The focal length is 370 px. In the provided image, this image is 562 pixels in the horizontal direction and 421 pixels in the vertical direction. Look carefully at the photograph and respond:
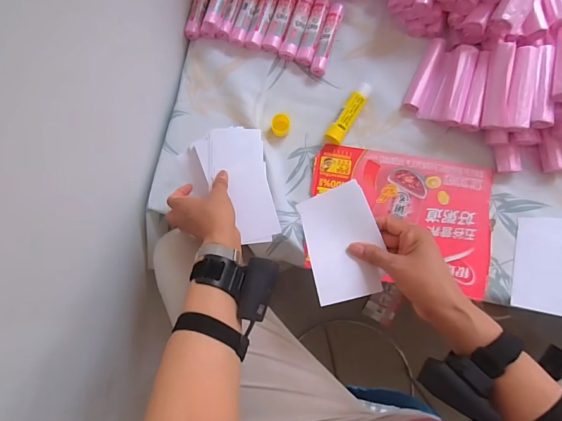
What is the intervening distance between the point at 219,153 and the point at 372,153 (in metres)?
0.242

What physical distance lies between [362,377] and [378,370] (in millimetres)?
47

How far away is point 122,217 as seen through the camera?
0.605m

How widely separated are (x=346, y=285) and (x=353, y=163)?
221 millimetres

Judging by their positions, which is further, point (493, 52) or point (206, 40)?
point (206, 40)

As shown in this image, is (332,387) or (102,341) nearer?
(332,387)

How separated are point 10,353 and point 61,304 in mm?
81

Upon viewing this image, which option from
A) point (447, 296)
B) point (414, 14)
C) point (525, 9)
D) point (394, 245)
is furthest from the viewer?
point (414, 14)

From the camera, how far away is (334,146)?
0.591m

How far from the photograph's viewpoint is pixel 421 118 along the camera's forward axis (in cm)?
58.1

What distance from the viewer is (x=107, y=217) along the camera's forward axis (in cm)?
58.3

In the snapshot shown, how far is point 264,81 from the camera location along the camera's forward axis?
1.988ft

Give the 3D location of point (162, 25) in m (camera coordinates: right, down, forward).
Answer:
(-0.186, -0.292, 0.563)

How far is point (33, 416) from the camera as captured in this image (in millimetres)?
495

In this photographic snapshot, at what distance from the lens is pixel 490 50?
55.2 centimetres

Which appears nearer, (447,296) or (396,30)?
(447,296)

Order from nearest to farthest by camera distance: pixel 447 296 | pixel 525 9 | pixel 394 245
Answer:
pixel 447 296 < pixel 394 245 < pixel 525 9

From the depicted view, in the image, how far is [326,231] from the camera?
447 mm

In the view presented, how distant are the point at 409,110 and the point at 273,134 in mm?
223

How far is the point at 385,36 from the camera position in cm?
60.8

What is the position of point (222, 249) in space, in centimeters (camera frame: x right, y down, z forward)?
(-6.9, 4.5, 44.1)

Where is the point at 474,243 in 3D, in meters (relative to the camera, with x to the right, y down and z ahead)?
(0.296, 0.050, 0.565)

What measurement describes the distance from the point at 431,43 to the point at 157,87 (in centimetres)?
45.7
